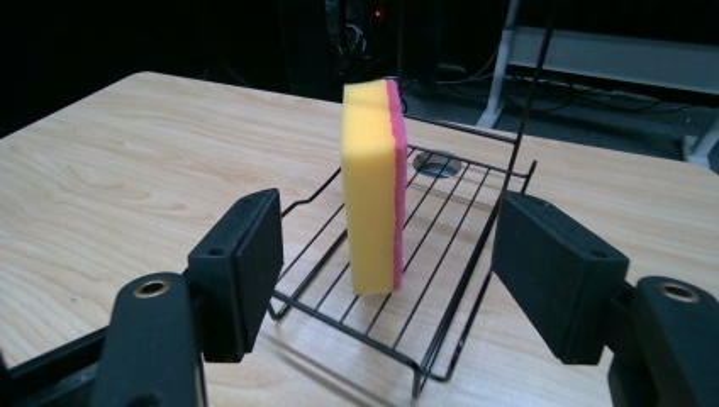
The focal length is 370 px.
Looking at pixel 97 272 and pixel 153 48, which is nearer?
pixel 97 272

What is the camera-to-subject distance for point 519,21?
1.368 m

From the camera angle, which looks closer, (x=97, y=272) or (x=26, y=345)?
(x=26, y=345)

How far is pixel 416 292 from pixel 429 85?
1.681 metres

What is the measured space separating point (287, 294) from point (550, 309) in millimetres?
225

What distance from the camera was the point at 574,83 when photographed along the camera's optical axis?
5.607 ft

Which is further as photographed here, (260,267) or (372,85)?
(372,85)

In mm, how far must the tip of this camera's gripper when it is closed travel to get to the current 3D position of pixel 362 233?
81

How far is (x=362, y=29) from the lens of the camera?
1804 mm

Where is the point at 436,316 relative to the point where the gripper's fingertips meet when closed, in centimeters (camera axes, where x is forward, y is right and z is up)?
(14.4, 4.5, -7.2)

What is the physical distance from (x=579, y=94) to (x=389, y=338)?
192.5 centimetres

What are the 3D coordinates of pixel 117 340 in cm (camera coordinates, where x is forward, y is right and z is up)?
(5.4, -3.5, -2.0)

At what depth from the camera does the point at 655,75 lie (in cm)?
133.4

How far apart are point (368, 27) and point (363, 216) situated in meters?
1.822

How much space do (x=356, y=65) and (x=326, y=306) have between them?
1.702m

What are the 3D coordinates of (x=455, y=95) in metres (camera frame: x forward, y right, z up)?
(1.815, 0.475, 0.529)

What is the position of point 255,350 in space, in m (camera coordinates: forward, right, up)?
(0.247, -0.070, -0.099)

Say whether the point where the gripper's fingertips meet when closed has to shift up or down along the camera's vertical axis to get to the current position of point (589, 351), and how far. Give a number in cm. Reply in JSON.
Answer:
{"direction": "down", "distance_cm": 2.4}

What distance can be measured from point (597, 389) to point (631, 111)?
6.029 ft

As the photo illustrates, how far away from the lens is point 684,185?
33.3 cm

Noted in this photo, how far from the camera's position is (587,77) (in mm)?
1682

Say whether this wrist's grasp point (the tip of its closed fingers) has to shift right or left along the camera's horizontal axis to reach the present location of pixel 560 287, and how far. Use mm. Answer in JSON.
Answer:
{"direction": "right", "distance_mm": 32}

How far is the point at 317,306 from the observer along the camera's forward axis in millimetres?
266

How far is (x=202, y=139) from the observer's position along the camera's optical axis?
452mm

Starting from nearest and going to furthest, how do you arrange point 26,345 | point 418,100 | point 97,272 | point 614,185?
1. point 26,345
2. point 97,272
3. point 614,185
4. point 418,100

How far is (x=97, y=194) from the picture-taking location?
0.387 meters

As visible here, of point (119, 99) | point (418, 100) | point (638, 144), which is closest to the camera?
point (119, 99)
